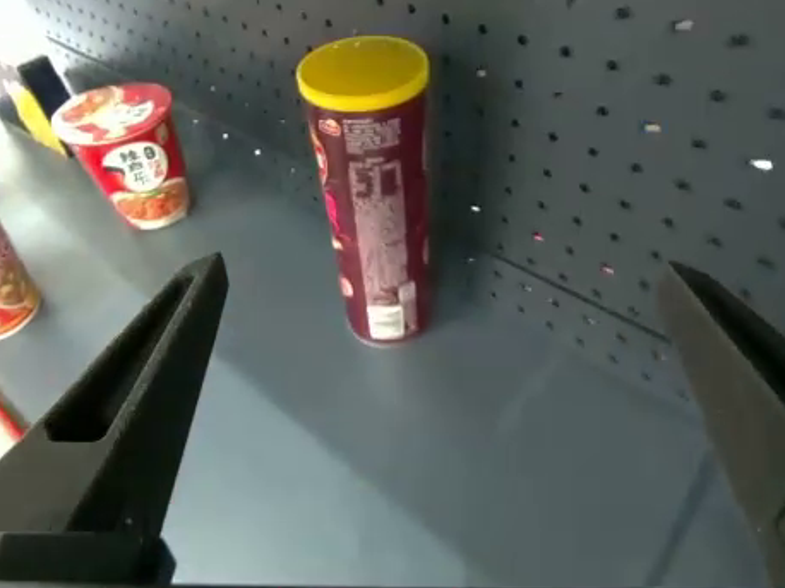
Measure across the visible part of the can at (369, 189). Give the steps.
True span: about 6.5 cm
Edges: (323, 189), (429, 189)
Span in the image = 429 - 323 = 106 px
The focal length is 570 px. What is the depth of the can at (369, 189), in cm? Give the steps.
Depth = focal length * true span / span in the image = 570 * 6.5 / 106 = 35.0 cm
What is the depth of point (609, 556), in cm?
35.1
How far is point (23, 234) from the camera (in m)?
0.578
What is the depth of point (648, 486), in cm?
38.0
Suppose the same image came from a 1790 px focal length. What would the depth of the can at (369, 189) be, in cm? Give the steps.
Depth = focal length * true span / span in the image = 1790 * 6.5 / 106 = 109.8 cm
